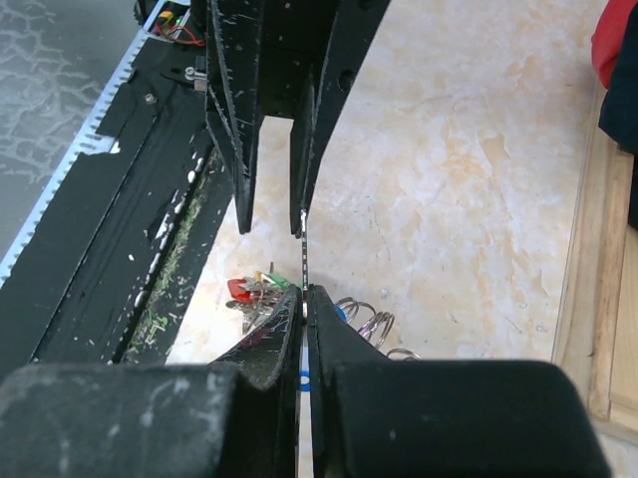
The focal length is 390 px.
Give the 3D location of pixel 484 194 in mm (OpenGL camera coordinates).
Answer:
(168, 48, -393)

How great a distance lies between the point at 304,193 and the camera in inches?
7.70

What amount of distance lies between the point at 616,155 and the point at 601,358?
0.622ft

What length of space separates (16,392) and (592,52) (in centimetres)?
51.4

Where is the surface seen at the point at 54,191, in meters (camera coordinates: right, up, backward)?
(-0.248, 0.047, -0.363)

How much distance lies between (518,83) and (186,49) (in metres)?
0.375

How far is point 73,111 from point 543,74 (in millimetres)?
518

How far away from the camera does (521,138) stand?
418 millimetres

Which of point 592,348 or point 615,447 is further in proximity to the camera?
point 615,447

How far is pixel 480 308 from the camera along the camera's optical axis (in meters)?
0.355

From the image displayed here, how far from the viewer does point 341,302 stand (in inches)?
13.66

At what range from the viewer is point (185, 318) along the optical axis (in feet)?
1.109

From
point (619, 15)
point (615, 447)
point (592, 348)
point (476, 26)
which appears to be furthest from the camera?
point (476, 26)

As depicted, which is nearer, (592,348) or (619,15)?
(592,348)

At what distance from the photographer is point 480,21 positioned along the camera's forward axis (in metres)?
0.472

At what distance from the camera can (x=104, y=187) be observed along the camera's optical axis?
14.42 inches

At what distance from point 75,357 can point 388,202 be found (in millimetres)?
308

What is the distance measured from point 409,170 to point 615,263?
0.194 m

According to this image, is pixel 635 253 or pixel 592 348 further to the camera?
pixel 635 253

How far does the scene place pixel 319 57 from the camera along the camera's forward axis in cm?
17.8

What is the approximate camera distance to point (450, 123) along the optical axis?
41.9cm

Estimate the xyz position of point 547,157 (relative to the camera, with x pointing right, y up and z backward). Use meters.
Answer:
(0.244, 0.090, -0.412)

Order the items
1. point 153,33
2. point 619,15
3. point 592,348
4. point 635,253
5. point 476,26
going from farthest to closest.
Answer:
point 476,26 > point 153,33 > point 635,253 > point 619,15 > point 592,348
